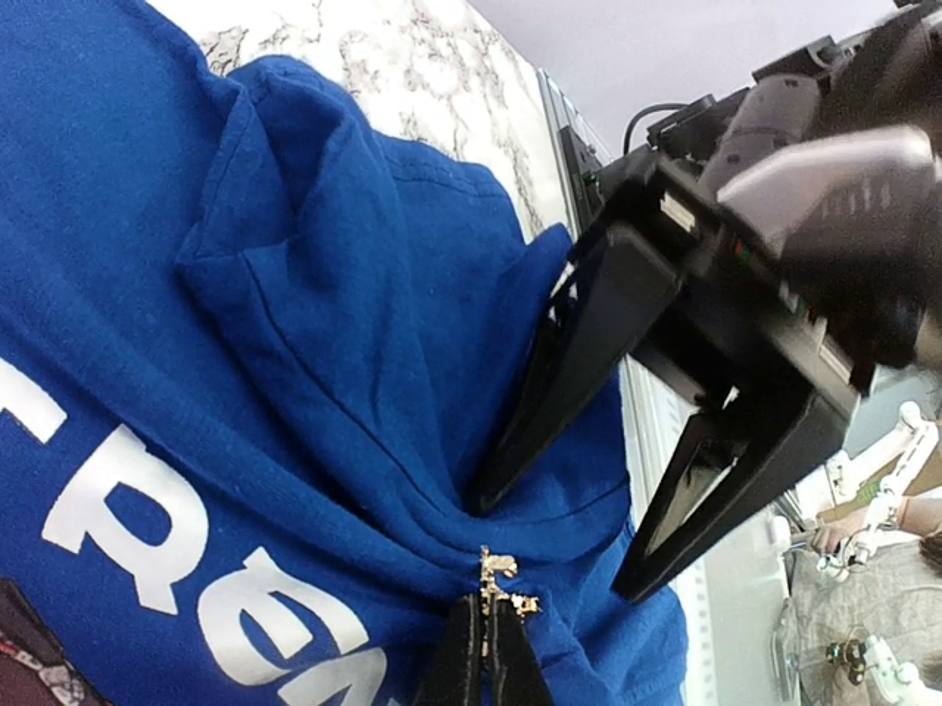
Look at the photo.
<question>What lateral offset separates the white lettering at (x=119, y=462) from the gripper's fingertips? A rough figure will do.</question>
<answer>7 centimetres to the left</answer>
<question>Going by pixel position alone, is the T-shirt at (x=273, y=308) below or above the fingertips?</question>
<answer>above</answer>
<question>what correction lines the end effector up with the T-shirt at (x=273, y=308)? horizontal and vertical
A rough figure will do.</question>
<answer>4 centimetres to the left, 6 centimetres up</answer>
